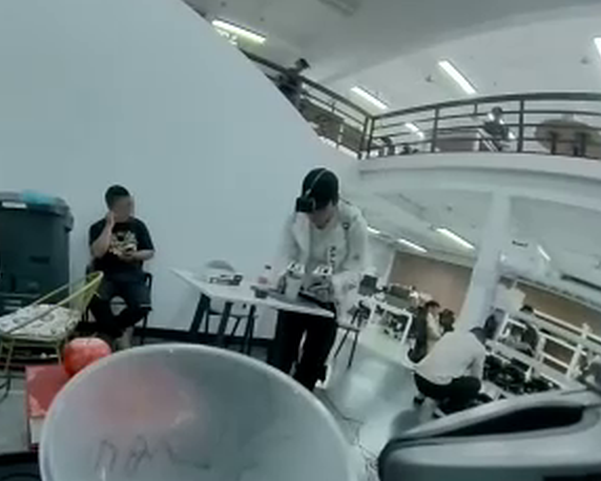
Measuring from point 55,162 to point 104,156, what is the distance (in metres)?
0.372

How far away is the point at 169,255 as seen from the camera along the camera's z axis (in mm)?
2570

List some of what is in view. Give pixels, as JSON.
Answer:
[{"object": "clear tapered cup", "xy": [198, 463]}]

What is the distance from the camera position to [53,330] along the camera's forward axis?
971mm

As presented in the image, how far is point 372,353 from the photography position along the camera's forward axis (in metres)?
4.375

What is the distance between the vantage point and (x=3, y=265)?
124.9 centimetres

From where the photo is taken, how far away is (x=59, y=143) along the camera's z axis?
6.563 feet

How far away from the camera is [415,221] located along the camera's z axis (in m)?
5.976

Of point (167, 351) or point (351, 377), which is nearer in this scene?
point (167, 351)

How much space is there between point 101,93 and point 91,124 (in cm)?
26.9

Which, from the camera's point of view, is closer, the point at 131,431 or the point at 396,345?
the point at 131,431

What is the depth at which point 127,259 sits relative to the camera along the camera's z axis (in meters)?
2.078

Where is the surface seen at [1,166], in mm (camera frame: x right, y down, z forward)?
(-2022, -738, 1724)

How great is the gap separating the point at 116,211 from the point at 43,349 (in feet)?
4.481

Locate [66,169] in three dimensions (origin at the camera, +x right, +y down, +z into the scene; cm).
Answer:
(-164.4, -66.5, 203.3)

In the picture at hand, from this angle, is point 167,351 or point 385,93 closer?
point 167,351

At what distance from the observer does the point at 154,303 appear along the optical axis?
249.3cm

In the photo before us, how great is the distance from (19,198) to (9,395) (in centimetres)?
147.3
